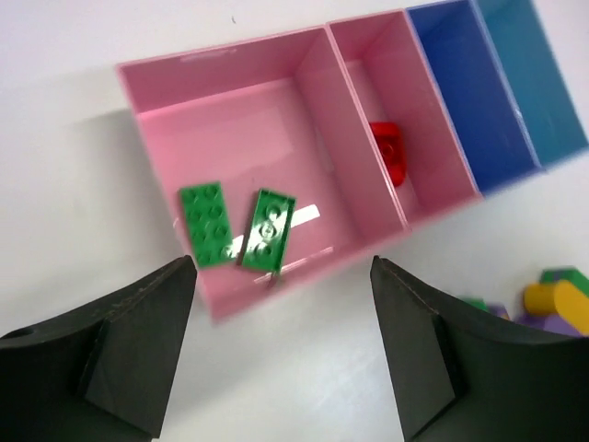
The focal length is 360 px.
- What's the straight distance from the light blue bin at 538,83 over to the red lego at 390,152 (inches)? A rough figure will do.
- The distance separating the light blue bin at 538,83 and the red lego at 390,152 is roughly 7 in.
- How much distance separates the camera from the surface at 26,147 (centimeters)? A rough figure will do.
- Seen from the camera, the surface at 26,147 lies at a depth of 26 cm.
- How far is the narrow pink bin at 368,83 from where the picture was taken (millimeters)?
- Relative to the camera, the narrow pink bin at 368,83 sits at a depth of 347 mm.
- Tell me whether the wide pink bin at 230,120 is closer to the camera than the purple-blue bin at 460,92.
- yes
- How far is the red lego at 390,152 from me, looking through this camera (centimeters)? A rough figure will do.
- The camera sees the red lego at 390,152 at a depth of 32 cm.
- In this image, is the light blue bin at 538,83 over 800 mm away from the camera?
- no
